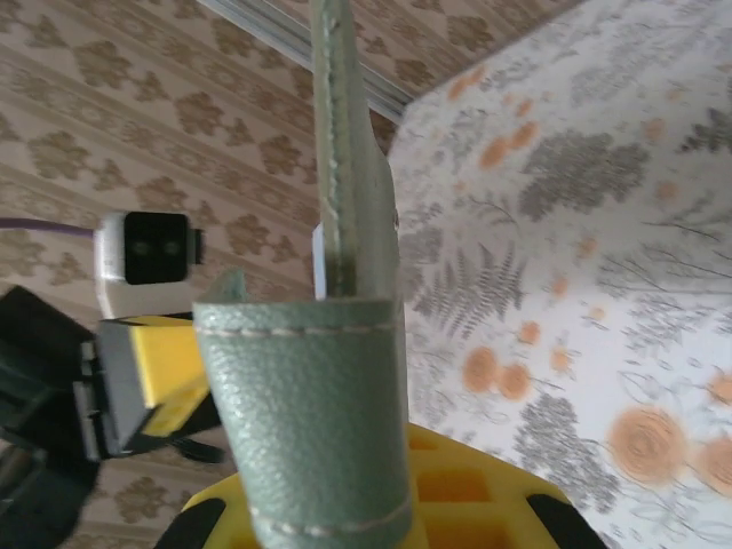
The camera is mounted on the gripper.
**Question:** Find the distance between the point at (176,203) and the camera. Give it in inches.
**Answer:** Looks like 26.1 in.

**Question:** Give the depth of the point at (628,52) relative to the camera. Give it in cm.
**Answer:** About 36.9 cm from the camera.

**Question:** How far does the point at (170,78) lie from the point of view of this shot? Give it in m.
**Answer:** About 0.655 m.

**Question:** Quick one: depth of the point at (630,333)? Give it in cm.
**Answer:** The camera is 28.2 cm from the point at (630,333).

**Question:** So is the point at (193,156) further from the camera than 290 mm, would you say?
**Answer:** yes

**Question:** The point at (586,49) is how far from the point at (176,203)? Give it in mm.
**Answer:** I get 560 mm.

